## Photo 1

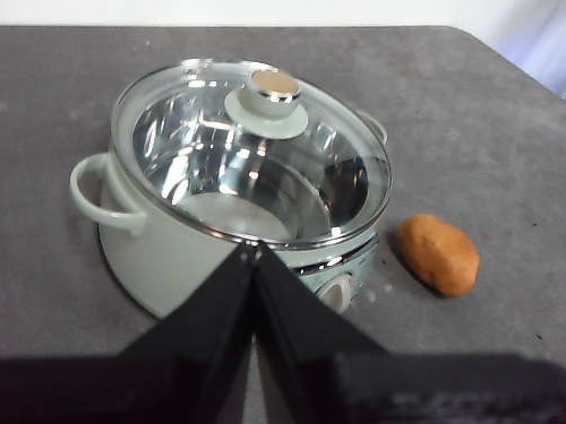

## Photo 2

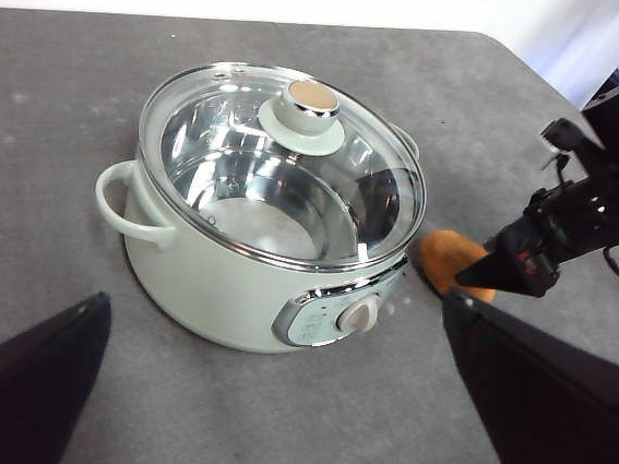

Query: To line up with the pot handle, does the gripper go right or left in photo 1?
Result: left
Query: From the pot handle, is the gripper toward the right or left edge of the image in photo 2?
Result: right
